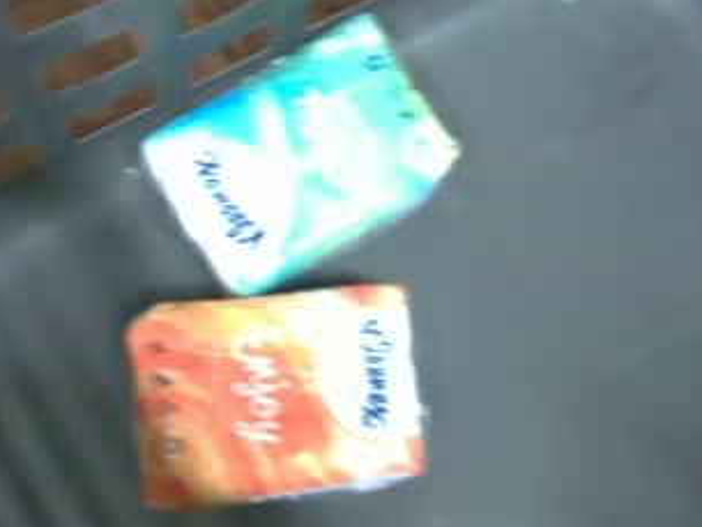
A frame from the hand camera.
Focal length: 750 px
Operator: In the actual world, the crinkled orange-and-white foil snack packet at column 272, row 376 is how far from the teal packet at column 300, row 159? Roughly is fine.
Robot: About 6 centimeters.
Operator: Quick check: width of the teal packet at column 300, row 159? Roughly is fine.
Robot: Maybe 5 centimeters.
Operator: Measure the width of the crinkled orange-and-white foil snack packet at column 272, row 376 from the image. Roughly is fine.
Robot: 7 centimeters, roughly.
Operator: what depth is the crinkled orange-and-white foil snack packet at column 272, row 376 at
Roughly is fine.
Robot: I'd estimate 20 centimeters.
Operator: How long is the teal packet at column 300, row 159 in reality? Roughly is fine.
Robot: Looks like 8 centimeters.
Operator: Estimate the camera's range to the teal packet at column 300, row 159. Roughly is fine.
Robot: That's 20 centimeters.
